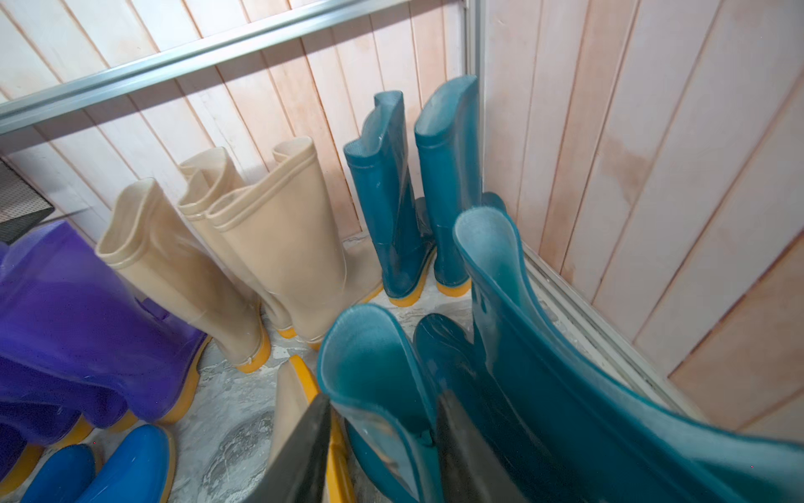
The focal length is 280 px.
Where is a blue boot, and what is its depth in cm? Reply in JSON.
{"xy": [375, 154], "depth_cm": 28.3}
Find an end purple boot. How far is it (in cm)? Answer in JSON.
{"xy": [79, 330], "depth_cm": 30.3}
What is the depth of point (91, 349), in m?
0.312
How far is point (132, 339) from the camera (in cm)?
36.1
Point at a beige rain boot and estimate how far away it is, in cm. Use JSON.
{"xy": [149, 247], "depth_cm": 28.5}
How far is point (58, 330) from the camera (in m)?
0.286
